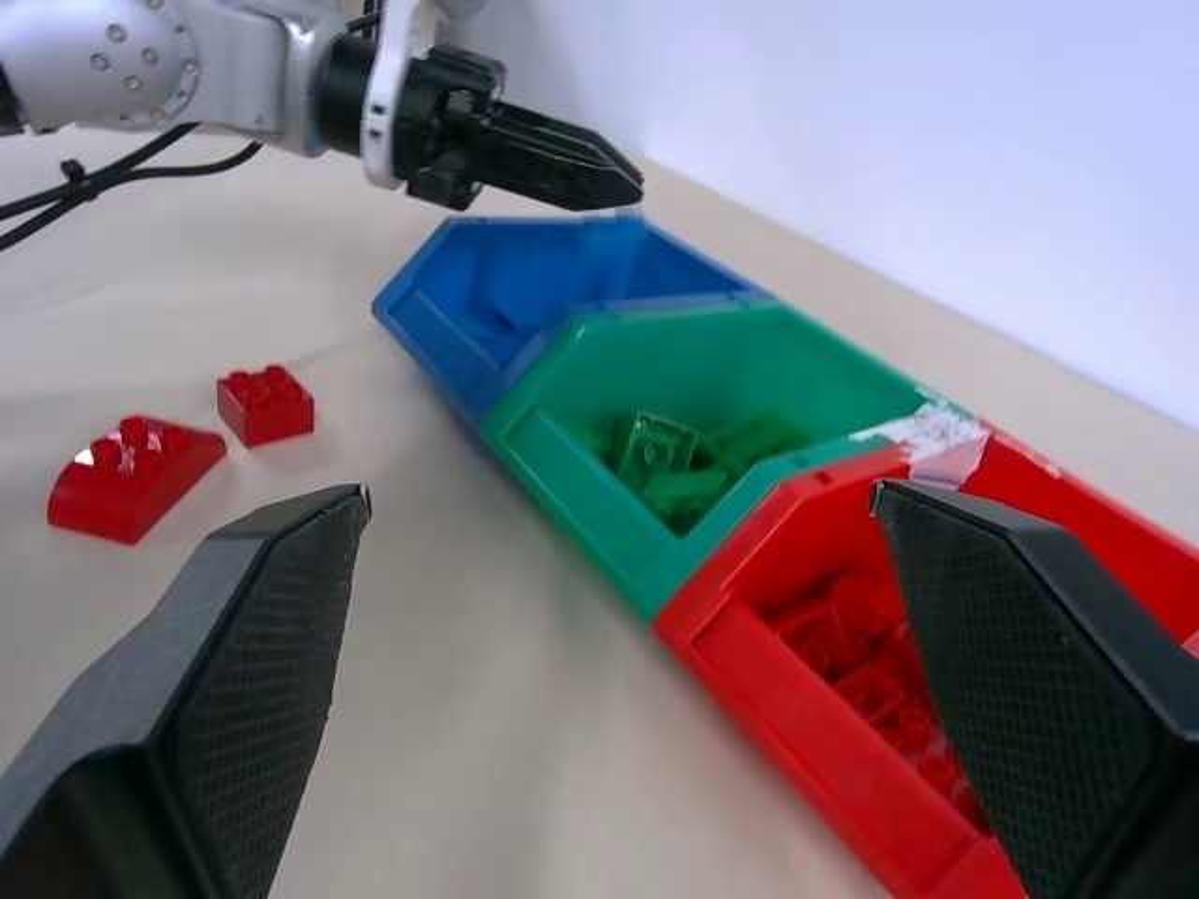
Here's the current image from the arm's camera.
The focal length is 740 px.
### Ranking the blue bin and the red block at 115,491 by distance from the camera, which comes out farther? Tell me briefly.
The blue bin is more distant.

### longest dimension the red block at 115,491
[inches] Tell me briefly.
About 2.0 inches.

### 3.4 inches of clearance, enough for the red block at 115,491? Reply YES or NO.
YES

